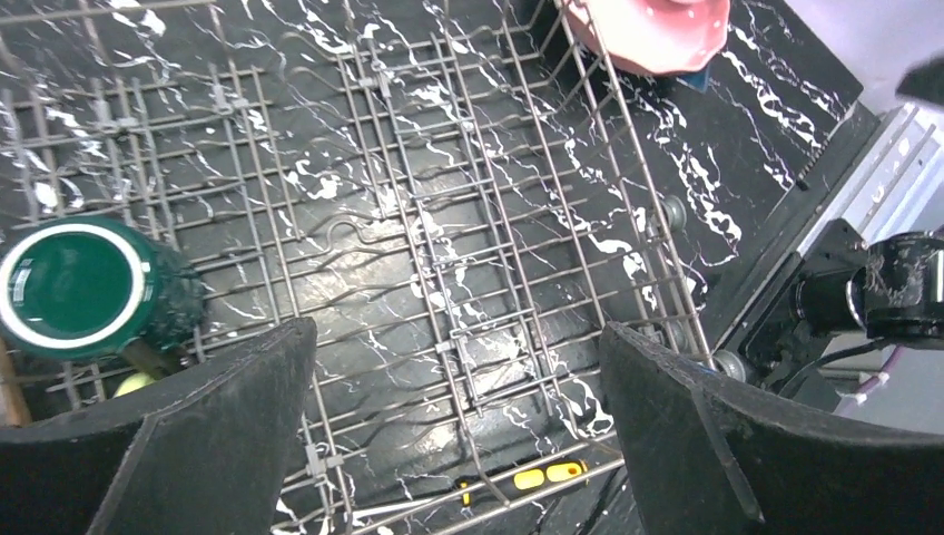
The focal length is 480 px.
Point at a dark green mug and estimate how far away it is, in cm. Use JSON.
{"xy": [102, 289], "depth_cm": 26.4}
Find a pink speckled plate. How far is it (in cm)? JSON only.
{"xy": [664, 36], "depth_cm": 44.4}
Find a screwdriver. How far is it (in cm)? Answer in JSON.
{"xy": [542, 473], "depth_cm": 37.3}
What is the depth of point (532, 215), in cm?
43.2
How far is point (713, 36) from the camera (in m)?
0.46
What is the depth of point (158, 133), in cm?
37.2
